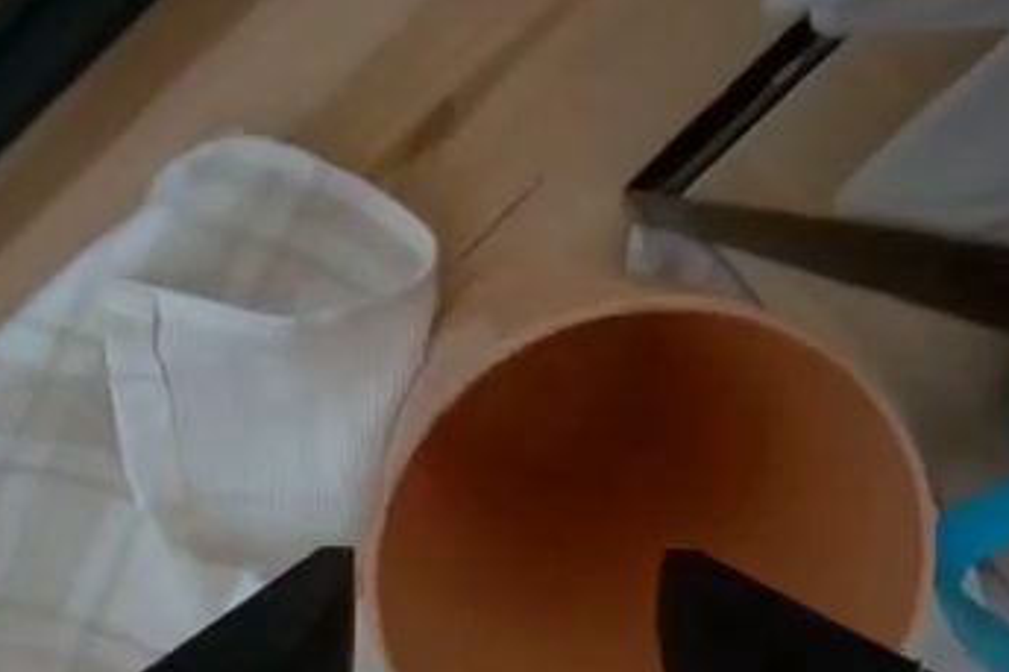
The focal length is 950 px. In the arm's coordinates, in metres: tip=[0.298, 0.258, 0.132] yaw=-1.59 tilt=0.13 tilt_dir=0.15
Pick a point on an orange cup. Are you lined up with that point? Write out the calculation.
Orange cup: at (544, 459)
Where the gripper would land: (492, 407)
Gap right in the image ≈ 0.012 m
Gap up in the image ≈ -0.013 m
Image right, in the arm's axes = (cos(yaw), sin(yaw)) = (cos(-1.59), sin(-1.59)) = (-0.019, -1.000)
Image up, in the arm's axes = (-sin(yaw), cos(yaw)) = (1.000, -0.019)
Move = gap right · image right + gap up · image up = 0.012 · (-0.019, -1.000) + (-0.013) · (1.000, -0.019) = (-0.013, -0.012) m
Target = tip + move = (0.298, 0.258) + (-0.013, -0.012) = (0.285, 0.246) m
Distance to move = √((-0.013)² + (-0.012)²) = 0.018 m
Lined up (within 0.02 m)? 0.018 < 0.02, so yes
